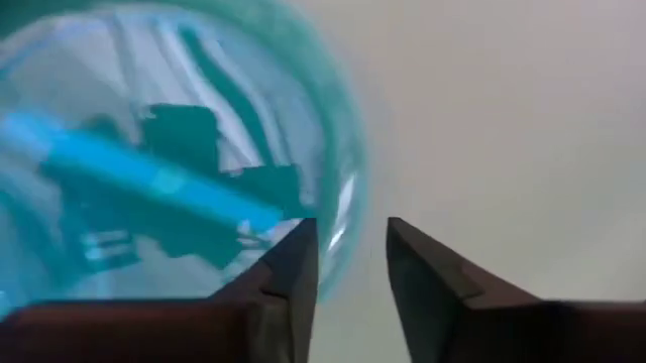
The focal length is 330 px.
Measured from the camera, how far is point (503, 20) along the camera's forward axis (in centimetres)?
15.3

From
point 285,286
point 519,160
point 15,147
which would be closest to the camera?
point 285,286

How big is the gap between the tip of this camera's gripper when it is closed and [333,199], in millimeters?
40

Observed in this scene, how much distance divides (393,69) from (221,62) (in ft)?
0.242

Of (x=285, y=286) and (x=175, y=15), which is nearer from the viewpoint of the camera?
(x=285, y=286)

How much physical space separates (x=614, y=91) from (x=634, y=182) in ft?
0.169

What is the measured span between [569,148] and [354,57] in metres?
0.122

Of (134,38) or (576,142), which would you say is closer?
(134,38)

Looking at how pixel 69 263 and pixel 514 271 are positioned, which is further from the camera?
pixel 514 271

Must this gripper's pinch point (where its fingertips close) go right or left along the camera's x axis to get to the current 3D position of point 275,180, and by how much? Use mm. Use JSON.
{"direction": "left", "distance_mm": 31}

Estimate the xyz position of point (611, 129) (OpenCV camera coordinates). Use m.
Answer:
(0.153, -0.027, 0.172)

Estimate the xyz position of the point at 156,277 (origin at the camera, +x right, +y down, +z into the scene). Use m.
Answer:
(-0.073, 0.043, 0.142)

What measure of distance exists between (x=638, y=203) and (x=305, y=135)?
0.189 metres

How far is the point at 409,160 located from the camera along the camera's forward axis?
149 mm

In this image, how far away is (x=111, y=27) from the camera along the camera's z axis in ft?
0.418

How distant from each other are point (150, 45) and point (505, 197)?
0.572 feet

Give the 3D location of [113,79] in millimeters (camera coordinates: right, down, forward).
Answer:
(-85, -41, 132)

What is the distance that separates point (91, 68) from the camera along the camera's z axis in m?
0.130

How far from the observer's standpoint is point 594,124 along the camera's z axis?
0.169 m

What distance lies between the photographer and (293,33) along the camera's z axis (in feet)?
0.458

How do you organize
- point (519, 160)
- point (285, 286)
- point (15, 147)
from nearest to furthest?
point (285, 286) < point (15, 147) < point (519, 160)

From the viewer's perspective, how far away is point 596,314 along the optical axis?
0.115 feet

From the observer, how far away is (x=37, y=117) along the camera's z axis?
0.127 metres

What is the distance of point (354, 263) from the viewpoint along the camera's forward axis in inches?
5.85

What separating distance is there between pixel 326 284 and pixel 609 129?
0.554 ft

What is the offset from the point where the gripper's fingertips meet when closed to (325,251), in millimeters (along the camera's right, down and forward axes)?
(-9, 15, 42)

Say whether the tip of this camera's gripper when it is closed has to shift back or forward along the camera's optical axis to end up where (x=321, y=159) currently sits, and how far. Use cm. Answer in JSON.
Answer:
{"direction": "forward", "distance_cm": 3.7}
